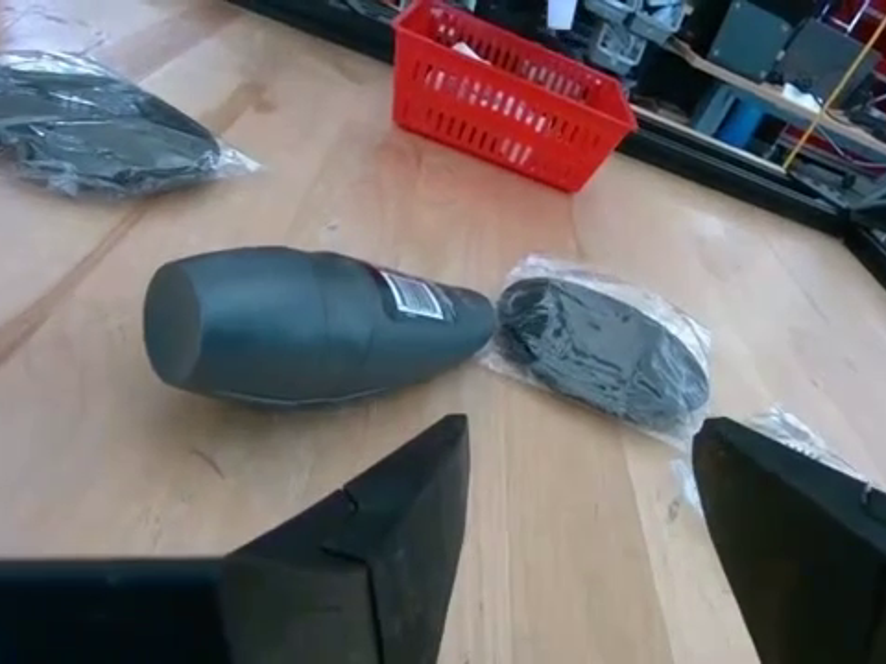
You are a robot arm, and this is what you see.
[request] left or right for the dark grey tapered tube located at x=298, y=331
[reply] left
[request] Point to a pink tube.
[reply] can't see any pink tube
